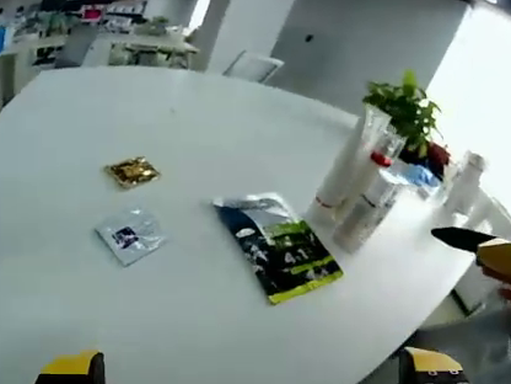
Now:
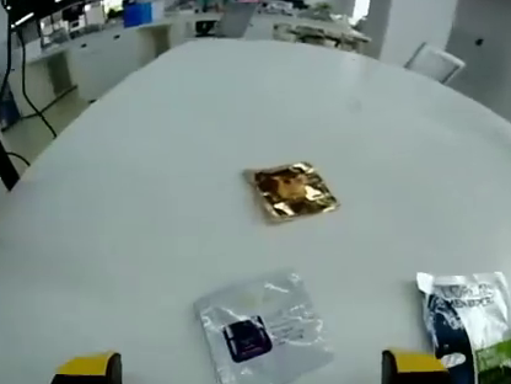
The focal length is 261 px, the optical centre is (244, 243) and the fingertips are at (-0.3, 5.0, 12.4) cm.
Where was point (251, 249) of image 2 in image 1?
[116, 202]
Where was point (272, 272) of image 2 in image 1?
[129, 209]
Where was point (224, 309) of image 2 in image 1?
[109, 227]
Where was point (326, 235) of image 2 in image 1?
[155, 190]
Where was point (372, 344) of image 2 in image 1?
[192, 231]
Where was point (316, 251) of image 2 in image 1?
[151, 198]
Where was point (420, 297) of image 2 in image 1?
[216, 208]
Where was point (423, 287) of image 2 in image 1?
[217, 203]
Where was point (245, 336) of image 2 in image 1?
[124, 236]
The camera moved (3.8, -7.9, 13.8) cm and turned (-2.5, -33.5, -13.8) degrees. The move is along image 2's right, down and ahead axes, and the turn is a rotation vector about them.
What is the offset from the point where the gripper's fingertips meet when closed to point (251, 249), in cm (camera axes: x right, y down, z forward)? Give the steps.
Match in image 1: (116, 202)
Lens distortion: too large to triangulate
Depth by eye ≈ 17.3 cm
Right of the camera = (x - centre x) * depth / focal length = (251 - 244) * 17.3 / 261 = 0.5 cm
Down from the camera = (y - centre y) * depth / focal length = (249 - 243) * 17.3 / 261 = 0.4 cm
From the fingertips = (right, down, depth) - fingertips = (0.5, 0.4, 17.3) - (-0.3, 5.0, 12.4) = (0.8, -4.6, 4.9) cm
If I closed now, would that point be between the fingertips? no
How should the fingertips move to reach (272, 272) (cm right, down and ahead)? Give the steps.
Match in image 1: (129, 209)
Lens distortion: too large to triangulate
Depth by eye ≈ 16.3 cm
Right of the camera = (x - centre x) * depth / focal length = (272 - 244) * 16.3 / 261 = 1.7 cm
Down from the camera = (y - centre y) * depth / focal length = (272 - 243) * 16.3 / 261 = 1.8 cm
From the fingertips = (right, down, depth) - fingertips = (1.7, 1.8, 16.3) - (-0.3, 5.0, 12.4) = (2.0, -3.2, 3.9) cm
If I closed now, would that point be between the fingertips? no
